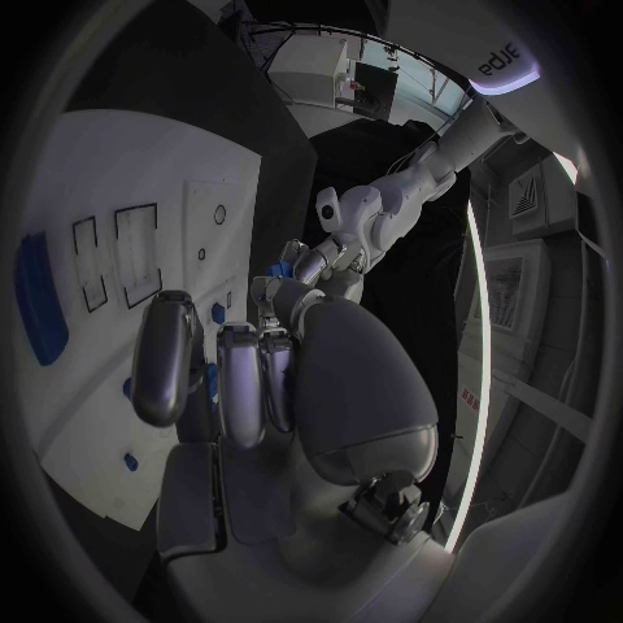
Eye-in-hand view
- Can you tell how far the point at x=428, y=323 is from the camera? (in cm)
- About 80.6 cm
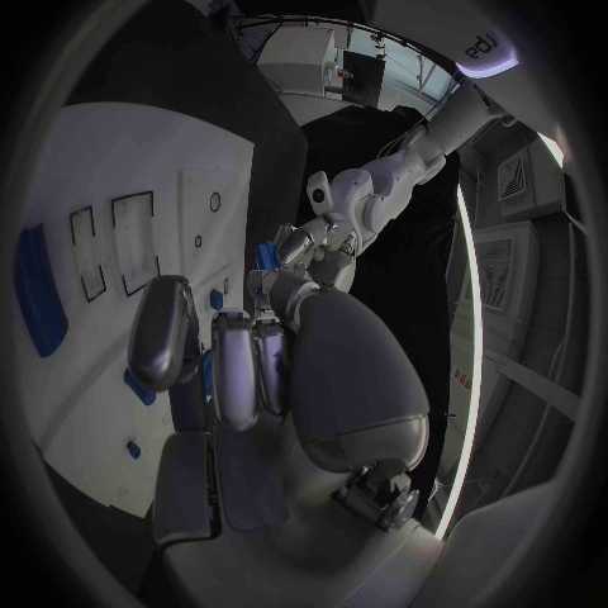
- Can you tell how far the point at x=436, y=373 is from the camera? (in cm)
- About 74.8 cm
